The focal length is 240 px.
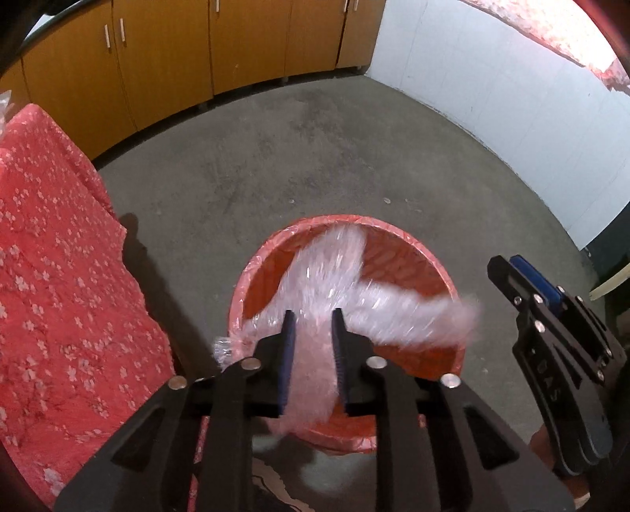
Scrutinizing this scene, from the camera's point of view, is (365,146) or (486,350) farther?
(365,146)

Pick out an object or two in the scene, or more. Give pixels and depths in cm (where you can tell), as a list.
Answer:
- red bin [441,273]: 29.3 cm
- clear plastic sheet [338,276]

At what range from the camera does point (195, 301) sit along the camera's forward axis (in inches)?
20.22

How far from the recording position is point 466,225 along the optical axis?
74.3 cm

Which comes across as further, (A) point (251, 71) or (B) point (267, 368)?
(A) point (251, 71)

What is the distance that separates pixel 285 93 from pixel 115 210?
1.000 metres

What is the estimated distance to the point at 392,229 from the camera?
1.040ft

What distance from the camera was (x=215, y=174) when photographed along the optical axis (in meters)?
0.719

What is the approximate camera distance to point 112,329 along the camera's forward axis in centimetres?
16.7

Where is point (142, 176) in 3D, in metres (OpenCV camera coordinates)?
(-0.633, -0.291, 0.690)

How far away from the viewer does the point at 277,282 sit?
12.46 inches

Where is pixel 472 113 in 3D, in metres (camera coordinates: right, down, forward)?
(0.977, -0.883, 1.075)

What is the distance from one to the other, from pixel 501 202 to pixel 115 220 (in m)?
1.421

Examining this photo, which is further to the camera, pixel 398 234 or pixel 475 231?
pixel 475 231

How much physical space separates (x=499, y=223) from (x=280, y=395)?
3.538 ft

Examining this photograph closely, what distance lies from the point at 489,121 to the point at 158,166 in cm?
174.2

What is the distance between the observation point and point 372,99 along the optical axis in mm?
1169

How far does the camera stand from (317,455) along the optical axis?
1.260 feet
